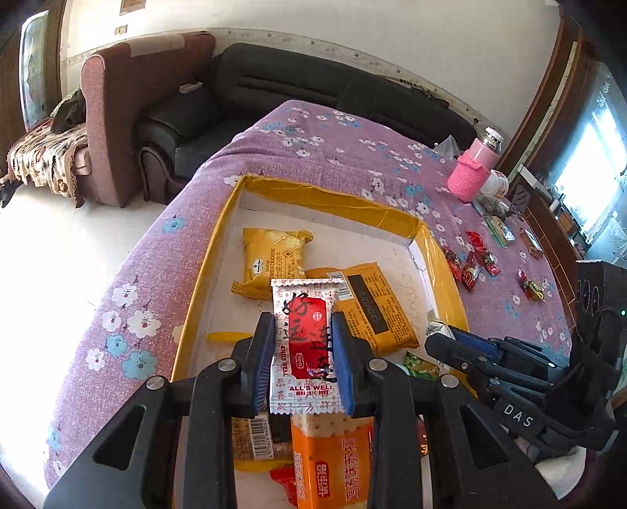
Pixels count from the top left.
Q: Give the pixel coordinates of a yellow tray.
A: [220, 251]
Q: how far is it the red-and-white packet at [306, 325] to pixel [266, 125]
Tell me briefly.
A: roughly 0.407m
Q: What is the distance between the camera and pixel [430, 138]? Tell me briefly.
A: Depth: 1.264m.
Q: Is an orange cracker pack visible? (Y/N)
A: Y.
